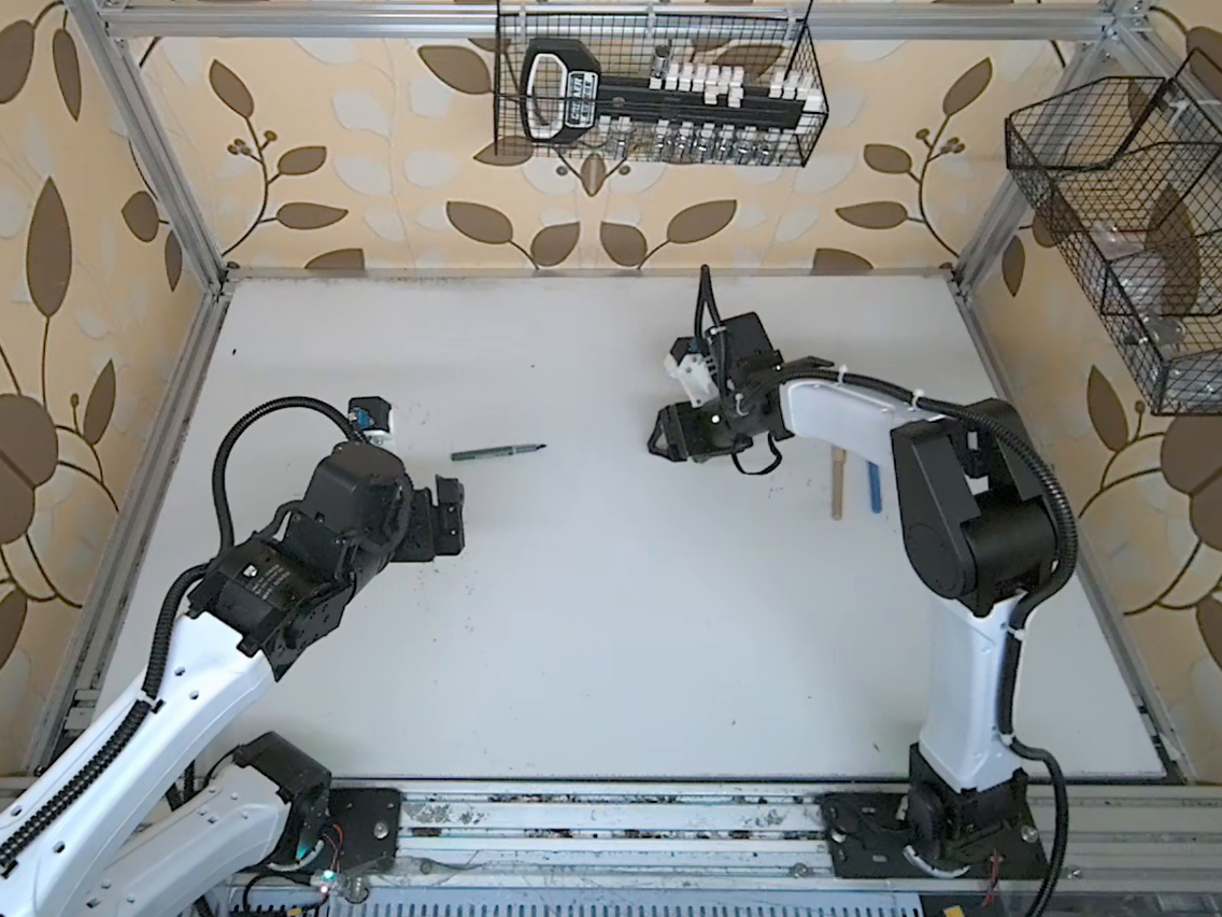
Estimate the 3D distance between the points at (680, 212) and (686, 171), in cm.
6.9
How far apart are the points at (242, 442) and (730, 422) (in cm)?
49.8
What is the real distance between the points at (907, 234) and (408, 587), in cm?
88.4
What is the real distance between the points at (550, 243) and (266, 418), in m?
0.629
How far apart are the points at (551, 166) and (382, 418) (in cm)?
56.0
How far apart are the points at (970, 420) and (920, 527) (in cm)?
9.5
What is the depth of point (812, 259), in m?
1.245
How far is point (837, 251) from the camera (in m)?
1.232
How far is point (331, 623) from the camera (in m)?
0.560
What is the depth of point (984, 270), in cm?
121.9
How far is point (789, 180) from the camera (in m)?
1.133
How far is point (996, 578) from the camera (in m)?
0.552
